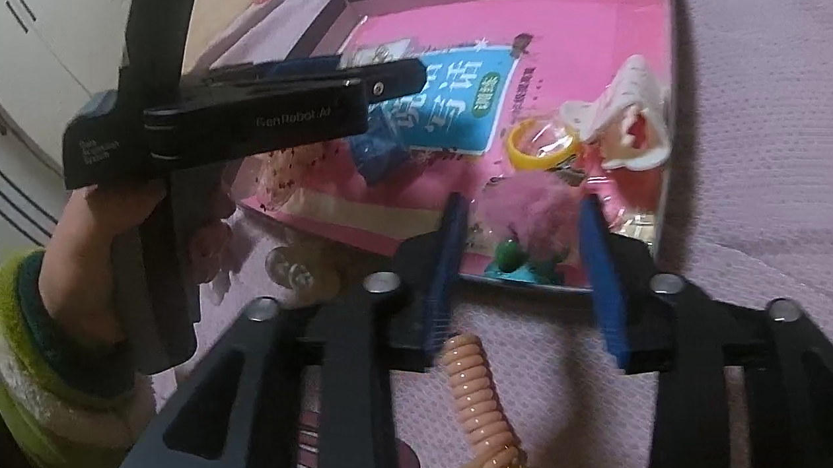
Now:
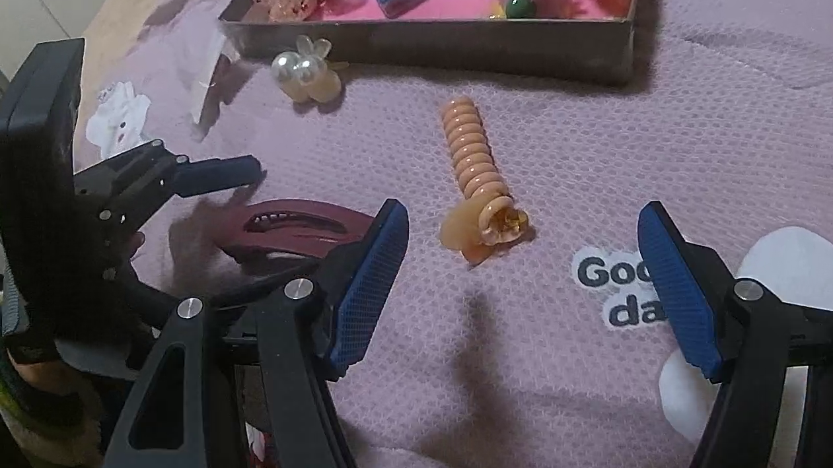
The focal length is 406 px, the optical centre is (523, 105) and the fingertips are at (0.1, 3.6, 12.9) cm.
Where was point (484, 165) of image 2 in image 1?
[489, 415]
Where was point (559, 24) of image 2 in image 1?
[559, 288]
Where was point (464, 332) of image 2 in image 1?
out of view
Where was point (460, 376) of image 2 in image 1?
out of view
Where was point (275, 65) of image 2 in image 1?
[269, 263]
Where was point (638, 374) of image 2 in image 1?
out of view
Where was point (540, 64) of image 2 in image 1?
[543, 298]
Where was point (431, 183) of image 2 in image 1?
[439, 411]
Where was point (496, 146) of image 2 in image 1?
[501, 384]
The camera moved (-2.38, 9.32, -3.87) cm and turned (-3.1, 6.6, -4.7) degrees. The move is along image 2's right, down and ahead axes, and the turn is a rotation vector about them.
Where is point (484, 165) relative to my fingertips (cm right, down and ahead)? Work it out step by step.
In image 1: (489, 415)
Lens distortion: too large to triangulate
Depth ≈ 17.5 cm
Right of the camera = (x − centre x) × depth / focal length = (484 − 523) × 17.5 / 406 = -1.7 cm
Down from the camera = (y − centre y) × depth / focal length = (165 − 105) × 17.5 / 406 = 2.6 cm
From the fingertips = (right, down, depth) − fingertips = (-1.7, 2.6, 17.5) − (0.1, 3.6, 12.9) = (-1.8, -1.0, 4.6) cm
Between the fingers? no
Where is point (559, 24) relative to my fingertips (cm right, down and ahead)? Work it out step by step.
In image 1: (559, 288)
Lens distortion: small
Without the rotation = (559, 288) rotated by (3.1, -6.6, 4.7) degrees = (498, 262)
Shift in y = 262 − 24 = 238 px
Pixels from centre = 262 − 105 = 157 px
Depth = (focal length × move down − pixels from centre × move ahead) / shift = (406 × 9.32 − 157 × (-3.87)) / 238 = (3783.92 − (-607.59)) / 238 = 4391.51 / 238 = 18.5 cm
Right of the camera = (x − centre x) × depth / focal length = (559 − 523) × 18.5 / 406 = 1.6 cm
Down from the camera = (y − centre y) × depth / focal length = (24 − 105) × 18.5 / 406 = -3.7 cm
From the fingertips = (right, down, depth) − fingertips = (1.6, -3.7, 18.5) − (0.1, 3.6, 12.9) = (1.5, -7.3, 5.6) cm
Between the fingers? no
